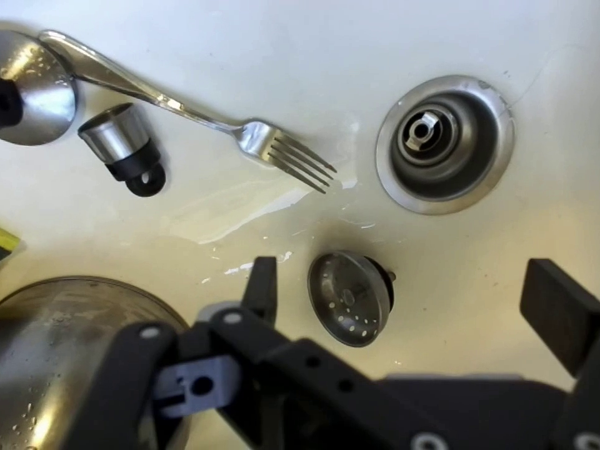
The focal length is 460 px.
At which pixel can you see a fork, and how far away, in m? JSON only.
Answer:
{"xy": [159, 97], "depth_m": 0.319}

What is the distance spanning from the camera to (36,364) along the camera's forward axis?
30.7 centimetres

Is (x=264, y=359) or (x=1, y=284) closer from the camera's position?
(x=264, y=359)

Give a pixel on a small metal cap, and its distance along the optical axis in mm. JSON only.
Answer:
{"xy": [125, 146], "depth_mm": 305}

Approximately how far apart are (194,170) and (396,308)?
21.6 cm

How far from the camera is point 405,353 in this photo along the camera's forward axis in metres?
0.44

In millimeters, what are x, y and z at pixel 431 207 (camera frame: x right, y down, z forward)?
(109, -15, 378)

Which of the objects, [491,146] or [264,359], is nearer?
[264,359]

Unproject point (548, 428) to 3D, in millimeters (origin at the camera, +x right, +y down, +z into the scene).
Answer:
(45, 37, 81)

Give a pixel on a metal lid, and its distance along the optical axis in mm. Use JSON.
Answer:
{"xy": [12, 87], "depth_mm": 291}

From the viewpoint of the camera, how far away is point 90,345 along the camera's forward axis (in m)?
0.32

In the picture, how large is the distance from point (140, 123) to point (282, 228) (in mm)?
133

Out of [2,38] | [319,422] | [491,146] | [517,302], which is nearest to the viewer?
[319,422]

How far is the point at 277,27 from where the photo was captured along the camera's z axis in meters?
0.31

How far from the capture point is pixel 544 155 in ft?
1.19

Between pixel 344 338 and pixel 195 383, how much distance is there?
28.0 centimetres

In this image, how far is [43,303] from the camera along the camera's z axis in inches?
13.82

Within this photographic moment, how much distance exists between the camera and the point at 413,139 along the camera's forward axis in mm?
356

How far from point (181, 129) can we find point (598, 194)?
342mm

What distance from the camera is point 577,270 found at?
0.41 m
